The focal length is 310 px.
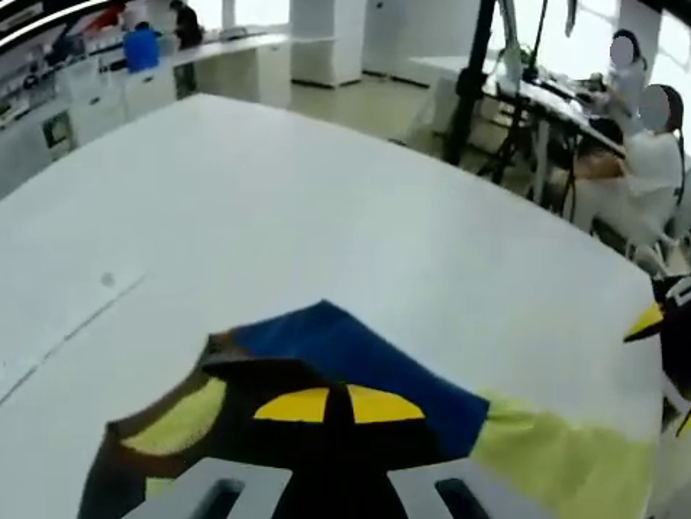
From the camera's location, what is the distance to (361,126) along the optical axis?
2.516 metres

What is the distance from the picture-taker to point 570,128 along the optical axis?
0.386 metres

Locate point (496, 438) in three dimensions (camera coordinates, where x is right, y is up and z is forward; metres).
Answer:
(0.107, -0.126, 0.172)

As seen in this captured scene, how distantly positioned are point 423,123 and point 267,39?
1.858 m

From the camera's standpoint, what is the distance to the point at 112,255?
28.4 cm

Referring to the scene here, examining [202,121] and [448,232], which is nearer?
[448,232]

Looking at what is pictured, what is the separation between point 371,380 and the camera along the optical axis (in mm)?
205

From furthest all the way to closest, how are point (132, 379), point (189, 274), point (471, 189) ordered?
1. point (471, 189)
2. point (189, 274)
3. point (132, 379)

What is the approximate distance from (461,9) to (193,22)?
3.614 meters

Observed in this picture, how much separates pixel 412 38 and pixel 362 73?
99.8 centimetres

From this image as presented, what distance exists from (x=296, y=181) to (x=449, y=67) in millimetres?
1710

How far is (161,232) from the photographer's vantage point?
318mm

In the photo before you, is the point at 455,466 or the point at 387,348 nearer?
the point at 455,466

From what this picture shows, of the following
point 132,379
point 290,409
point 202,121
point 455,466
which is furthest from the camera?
point 202,121

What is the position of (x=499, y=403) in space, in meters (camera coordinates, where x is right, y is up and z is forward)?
(0.117, -0.109, 0.194)

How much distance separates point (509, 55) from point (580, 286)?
1.352ft

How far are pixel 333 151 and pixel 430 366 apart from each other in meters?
0.371

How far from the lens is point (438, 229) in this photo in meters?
0.350

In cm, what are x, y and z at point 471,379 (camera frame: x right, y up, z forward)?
(10.2, -9.6, 22.0)

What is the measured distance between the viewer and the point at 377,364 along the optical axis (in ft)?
0.699

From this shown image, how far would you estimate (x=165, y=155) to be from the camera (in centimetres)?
46.2

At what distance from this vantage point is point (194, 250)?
0.301m

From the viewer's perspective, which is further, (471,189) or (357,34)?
(357,34)
